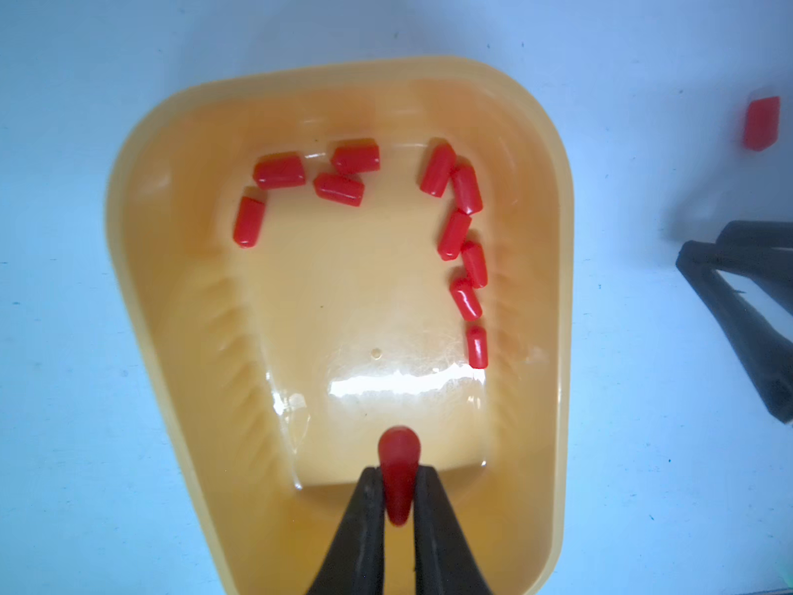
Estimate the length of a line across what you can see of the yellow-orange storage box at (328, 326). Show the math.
Real size ~ 16.6 cm
Edge pixels: (134, 326), (571, 326)
Size in the image = 571 - 134 = 437 px
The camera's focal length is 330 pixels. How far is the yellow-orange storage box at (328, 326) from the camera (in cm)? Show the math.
Distance = focal length * real size / size in the image = 330 * 16.6 / 437 = 12.5 cm
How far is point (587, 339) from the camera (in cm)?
20.5
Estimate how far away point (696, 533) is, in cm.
25.4
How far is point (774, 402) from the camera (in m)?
0.146
